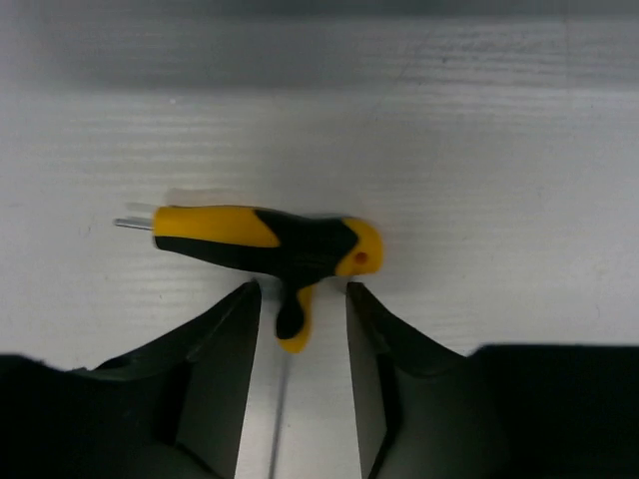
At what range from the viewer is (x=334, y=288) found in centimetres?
15.0

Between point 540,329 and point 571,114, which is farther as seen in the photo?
point 540,329

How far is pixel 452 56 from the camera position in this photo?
0.119 meters

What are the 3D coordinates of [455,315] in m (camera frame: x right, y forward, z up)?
(0.057, 0.159, -0.029)

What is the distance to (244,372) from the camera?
115 mm

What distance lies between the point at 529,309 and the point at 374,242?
0.253 ft

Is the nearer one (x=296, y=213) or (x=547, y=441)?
(x=547, y=441)

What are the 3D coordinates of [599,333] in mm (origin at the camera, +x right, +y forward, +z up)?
(124, 168, -38)

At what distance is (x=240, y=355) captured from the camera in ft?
0.360

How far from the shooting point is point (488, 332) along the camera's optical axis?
0.535 ft

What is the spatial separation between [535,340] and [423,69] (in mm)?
123

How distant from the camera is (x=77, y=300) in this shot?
144 millimetres

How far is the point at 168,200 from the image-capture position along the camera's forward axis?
0.131 metres

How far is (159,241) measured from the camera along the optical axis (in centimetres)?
12.9

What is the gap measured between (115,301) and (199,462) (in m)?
0.089

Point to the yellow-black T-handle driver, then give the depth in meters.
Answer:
[265, 235], 0.130 meters

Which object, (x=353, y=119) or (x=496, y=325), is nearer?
(x=353, y=119)

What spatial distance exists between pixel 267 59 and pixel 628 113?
0.121 m
